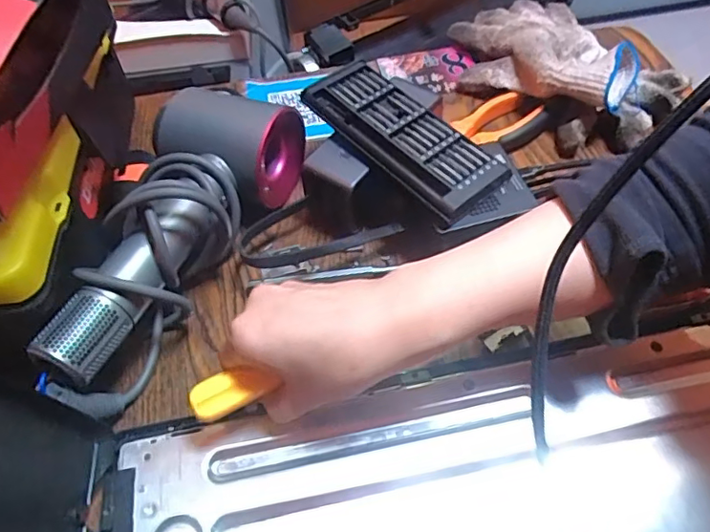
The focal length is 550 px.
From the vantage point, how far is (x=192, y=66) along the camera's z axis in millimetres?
665

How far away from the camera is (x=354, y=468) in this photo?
1.007ft

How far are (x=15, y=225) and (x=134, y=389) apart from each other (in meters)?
0.123

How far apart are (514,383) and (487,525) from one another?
0.076 metres

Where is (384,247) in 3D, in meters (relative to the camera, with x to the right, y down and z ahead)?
(0.022, -0.014, 0.411)

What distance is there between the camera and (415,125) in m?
0.394

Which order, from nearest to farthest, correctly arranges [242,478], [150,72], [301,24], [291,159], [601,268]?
[601,268], [242,478], [291,159], [150,72], [301,24]

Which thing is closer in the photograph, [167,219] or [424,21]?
[167,219]

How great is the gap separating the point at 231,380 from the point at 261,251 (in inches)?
5.63

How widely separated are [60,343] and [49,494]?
7.8cm

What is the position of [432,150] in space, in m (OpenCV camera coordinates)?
(0.054, -0.081, 0.379)

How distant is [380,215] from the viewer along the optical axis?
42.9 cm

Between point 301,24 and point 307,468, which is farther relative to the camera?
point 301,24

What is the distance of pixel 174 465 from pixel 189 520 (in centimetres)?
3.2

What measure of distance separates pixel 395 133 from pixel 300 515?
0.252 m

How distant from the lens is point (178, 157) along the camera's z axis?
1.236ft

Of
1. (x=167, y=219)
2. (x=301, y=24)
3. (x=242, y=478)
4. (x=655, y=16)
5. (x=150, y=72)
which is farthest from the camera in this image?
(x=655, y=16)

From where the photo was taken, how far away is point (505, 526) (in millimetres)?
289

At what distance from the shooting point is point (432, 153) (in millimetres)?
378

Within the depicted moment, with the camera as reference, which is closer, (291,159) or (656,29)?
(291,159)

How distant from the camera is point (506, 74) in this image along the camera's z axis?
48.0cm

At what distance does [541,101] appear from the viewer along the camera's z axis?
46.9 cm

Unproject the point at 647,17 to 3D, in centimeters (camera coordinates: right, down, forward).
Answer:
(87.9, -74.7, 162.0)
